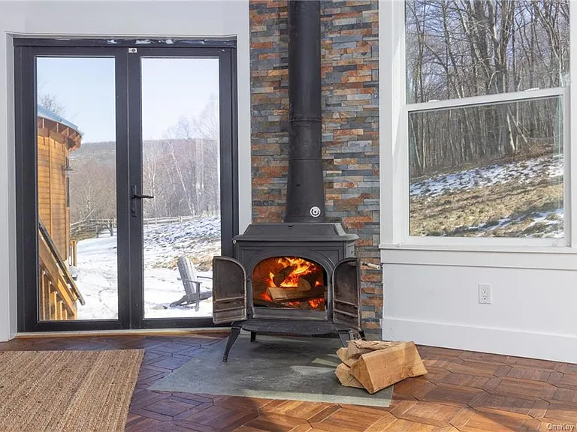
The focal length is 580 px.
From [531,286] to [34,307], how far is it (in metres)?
3.19

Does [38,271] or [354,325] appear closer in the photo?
[354,325]

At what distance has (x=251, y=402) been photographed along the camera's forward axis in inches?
98.7

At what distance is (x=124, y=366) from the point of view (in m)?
3.08

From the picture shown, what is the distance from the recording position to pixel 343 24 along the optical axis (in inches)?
147

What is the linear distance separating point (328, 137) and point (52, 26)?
1988mm

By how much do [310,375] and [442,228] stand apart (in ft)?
4.37

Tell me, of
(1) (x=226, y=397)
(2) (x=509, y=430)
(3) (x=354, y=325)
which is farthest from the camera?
(3) (x=354, y=325)

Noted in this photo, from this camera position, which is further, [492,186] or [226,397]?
[492,186]

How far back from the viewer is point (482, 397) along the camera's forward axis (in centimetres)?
254

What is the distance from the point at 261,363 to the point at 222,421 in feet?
2.86

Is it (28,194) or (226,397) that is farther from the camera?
(28,194)

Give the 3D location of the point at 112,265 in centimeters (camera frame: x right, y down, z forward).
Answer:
(-122, 34, 402)

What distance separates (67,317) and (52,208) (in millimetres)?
761

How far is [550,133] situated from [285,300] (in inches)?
70.1

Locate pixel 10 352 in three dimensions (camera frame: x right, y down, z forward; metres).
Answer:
(-1.65, 0.81, 3.46)

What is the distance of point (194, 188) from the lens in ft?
13.3

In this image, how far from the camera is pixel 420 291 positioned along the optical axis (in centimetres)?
360

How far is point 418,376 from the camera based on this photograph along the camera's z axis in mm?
2869

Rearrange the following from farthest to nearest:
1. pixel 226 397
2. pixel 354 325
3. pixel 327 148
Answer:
pixel 327 148 → pixel 354 325 → pixel 226 397

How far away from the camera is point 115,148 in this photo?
401cm

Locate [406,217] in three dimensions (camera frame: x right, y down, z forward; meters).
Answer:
(0.75, 0.01, 3.72)

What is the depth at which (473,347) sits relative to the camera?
341 centimetres
